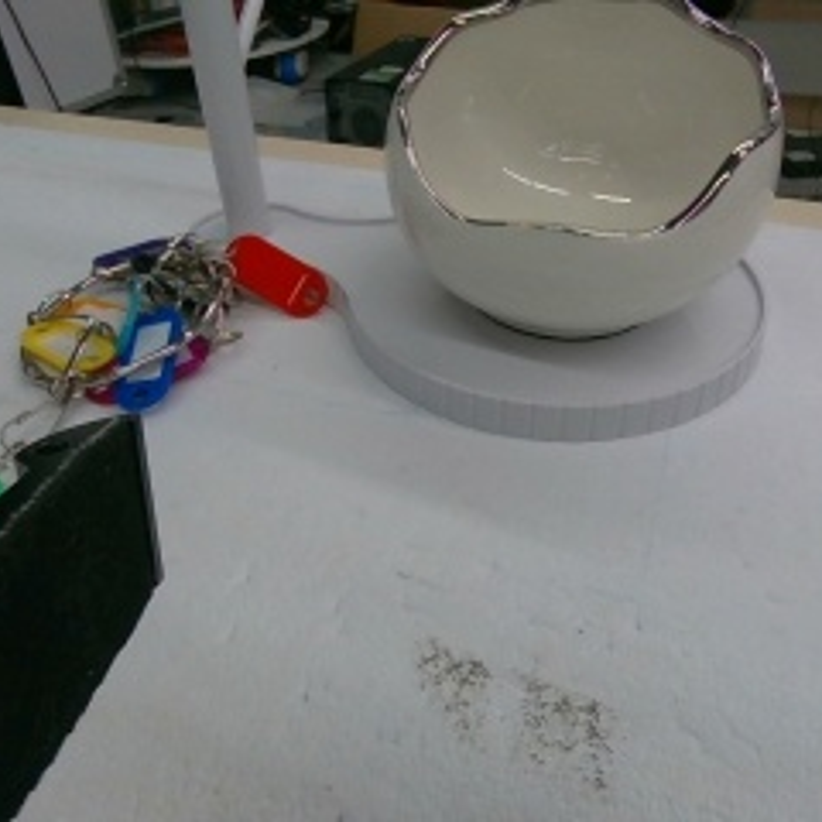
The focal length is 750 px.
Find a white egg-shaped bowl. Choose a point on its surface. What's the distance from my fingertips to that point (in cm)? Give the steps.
Where the fingertips would meet: pixel (486, 453), depth ≈ 11.2 cm
White egg-shaped bowl: pixel (587, 128), depth ≈ 29.8 cm
Ahead = object depth − fingertip depth = 29.8 − 11.2 = 18.6 cm
Right of the fingertips ≈ 5.5 cm
Down from the fingertips ≈ -12.0 cm
Distance = √(ahead² + right² + down²) = √(18.6² + 5.5² + (-12.0)²) = 22.8 cm
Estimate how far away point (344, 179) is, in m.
0.427
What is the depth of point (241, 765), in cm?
17.0
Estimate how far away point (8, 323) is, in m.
0.318
